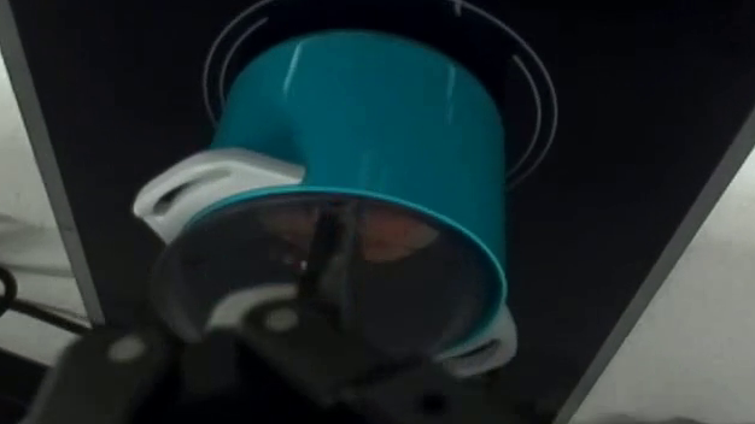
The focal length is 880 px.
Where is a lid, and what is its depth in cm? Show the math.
Location: (404, 268)
Endpoints: (161, 257), (496, 286)
Span in the image = sqrt((496 - 161)^2 + (286 - 257)^2) = 336 px
Actual span ≈ 11.1 cm
Depth = focal length * actual span / span in the image = 880 * 11.1 / 336 = 29.1 cm
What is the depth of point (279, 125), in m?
0.285
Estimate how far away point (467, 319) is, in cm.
31.5
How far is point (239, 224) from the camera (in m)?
0.278
